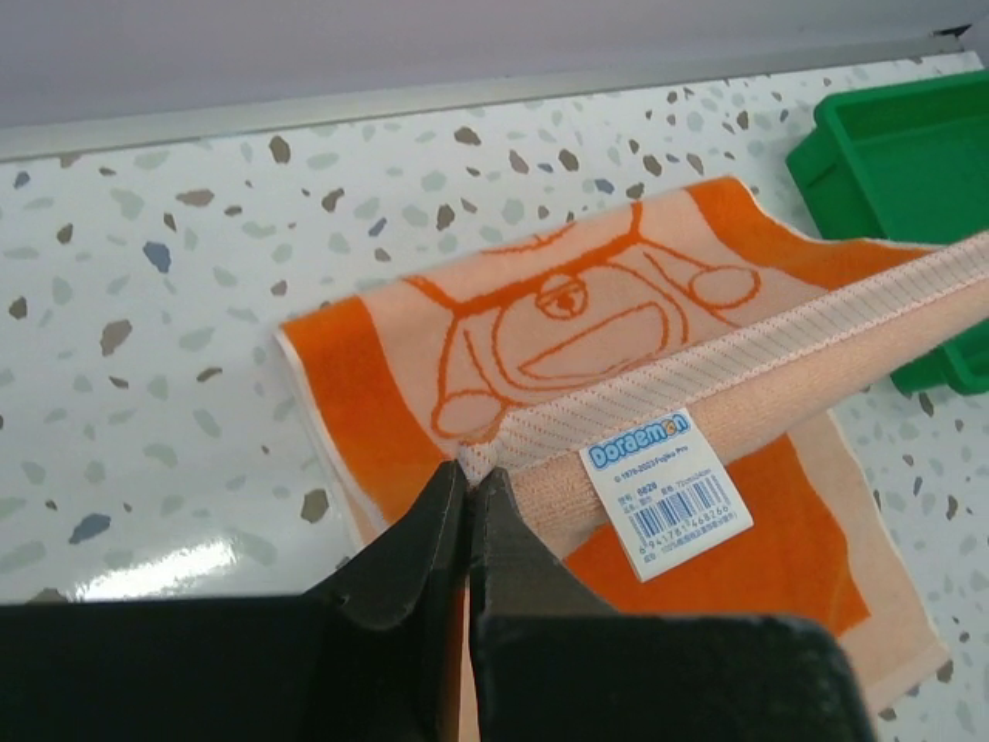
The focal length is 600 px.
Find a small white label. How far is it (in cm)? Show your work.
Pixel: (668, 493)
Edges: (635, 428), (698, 552)
Span in pixels = sqrt((698 - 635)^2 + (552 - 428)^2) = 139 px
Physical span: about 3.5 cm
Distance = focal length * physical span / span in pixels = 600 * 3.5 / 139 = 15.1 cm
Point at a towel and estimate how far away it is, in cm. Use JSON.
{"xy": [510, 356], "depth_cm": 38.7}
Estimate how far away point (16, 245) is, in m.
0.331
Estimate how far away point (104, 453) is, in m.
0.314
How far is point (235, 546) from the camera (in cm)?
31.9
